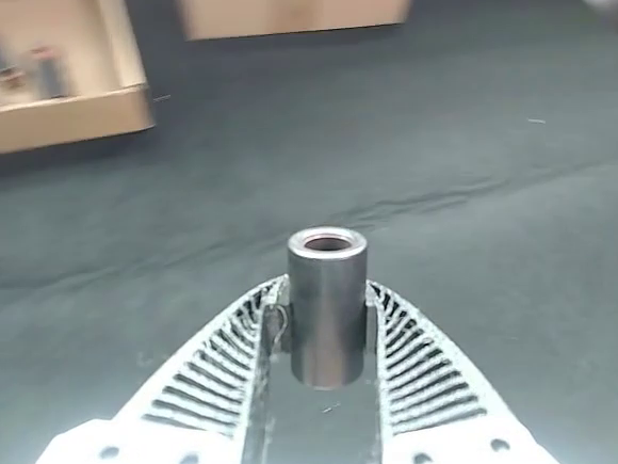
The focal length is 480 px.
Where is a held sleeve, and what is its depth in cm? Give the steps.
Position in the image: (327, 317)
Edges: (290, 307), (366, 307)
Size in pixels = 366 - 290 = 76 px
Actual size ≈ 1.9 cm
Depth = focal length · actual size / size in pixels = 480 · 1.9 / 76 = 12.0 cm
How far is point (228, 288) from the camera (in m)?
0.289
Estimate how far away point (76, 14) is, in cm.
36.7
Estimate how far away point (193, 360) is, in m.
0.094
